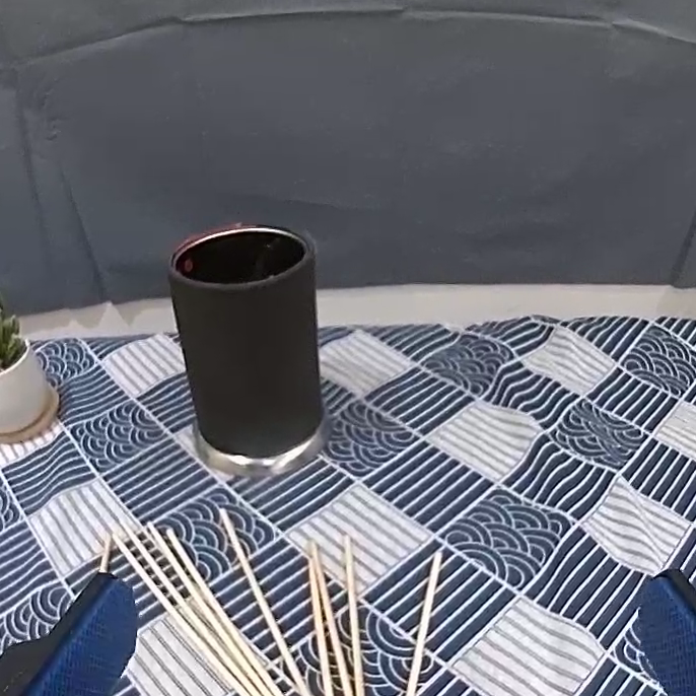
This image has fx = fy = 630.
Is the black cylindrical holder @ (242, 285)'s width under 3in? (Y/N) N
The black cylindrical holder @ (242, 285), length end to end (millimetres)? 195mm
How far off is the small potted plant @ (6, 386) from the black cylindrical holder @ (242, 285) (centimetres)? 25.4cm
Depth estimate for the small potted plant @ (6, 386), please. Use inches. 18.5in
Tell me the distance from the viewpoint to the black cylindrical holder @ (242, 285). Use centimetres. 39.0cm
